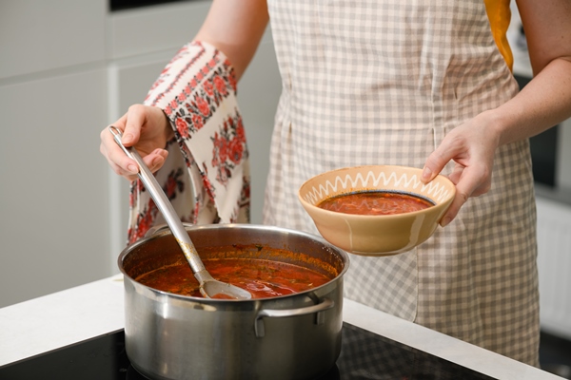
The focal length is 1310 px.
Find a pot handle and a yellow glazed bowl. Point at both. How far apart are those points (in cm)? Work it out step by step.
Pot handle: at (292, 313), depth ~ 126.3 cm
Yellow glazed bowl: at (380, 224), depth ~ 135.7 cm
Difference in the image plane ~ 12.3 cm
Depth difference = 135.7 - 126.3 = 9.4 cm
Straight-line distance = sqrt(difference in the image plane**2 + depth difference**2) = sqrt(12.3**2 + 9.4**2) = 15.5 cm
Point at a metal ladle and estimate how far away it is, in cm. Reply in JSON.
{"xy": [179, 230], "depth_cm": 142.3}
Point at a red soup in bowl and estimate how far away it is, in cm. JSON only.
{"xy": [375, 202], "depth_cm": 145.4}
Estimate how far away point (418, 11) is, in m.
1.667
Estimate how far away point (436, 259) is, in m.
1.757
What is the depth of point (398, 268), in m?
1.772
